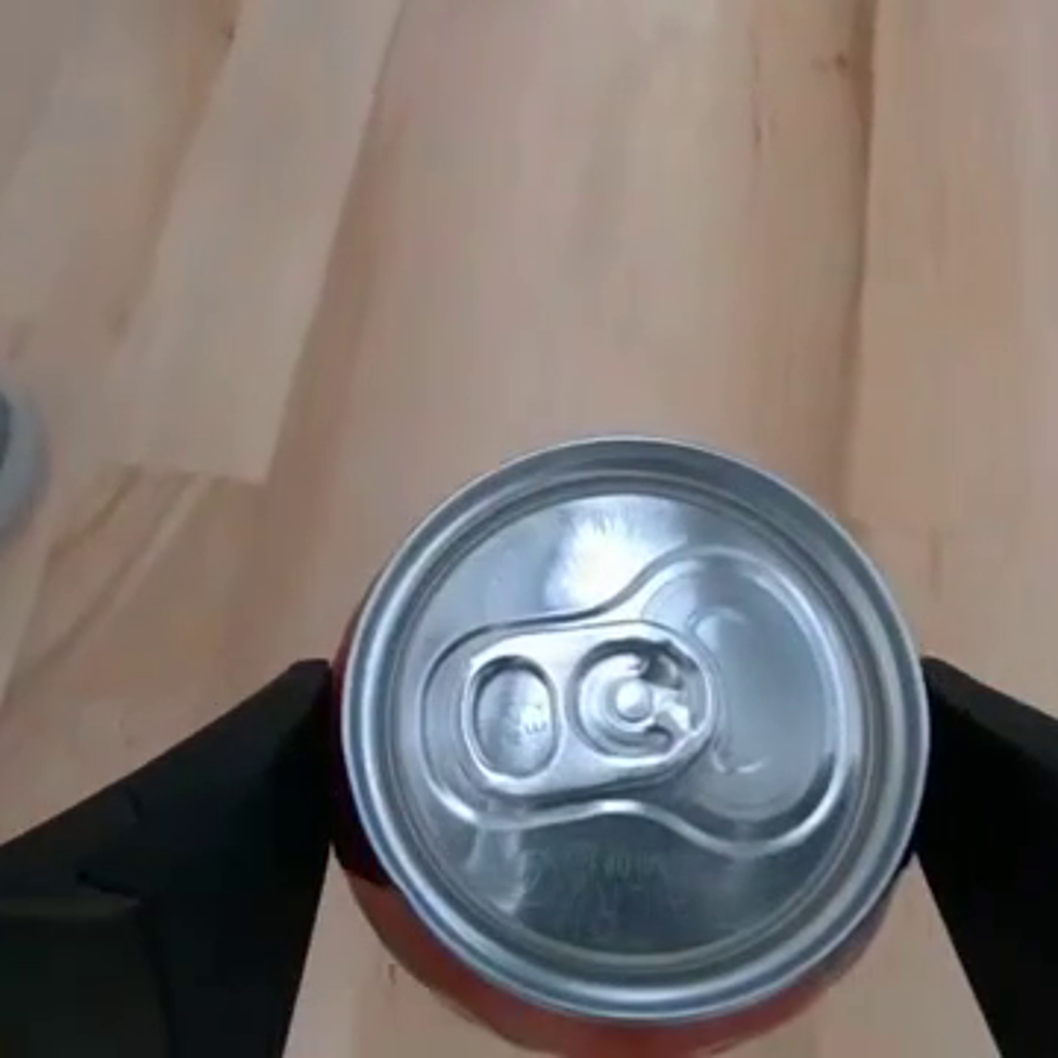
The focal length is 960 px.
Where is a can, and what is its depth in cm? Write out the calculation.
Position in the image: (636, 692)
Edge pixels: (342, 746), (927, 746)
Apparent size = 927 - 342 = 585 px
Actual size: about 5.2 cm
Distance from the camera = focal length * actual size / apparent size = 960 * 5.2 / 585 = 8.5 cm
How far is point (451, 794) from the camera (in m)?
0.083
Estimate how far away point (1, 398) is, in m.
0.218
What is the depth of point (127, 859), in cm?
6.1
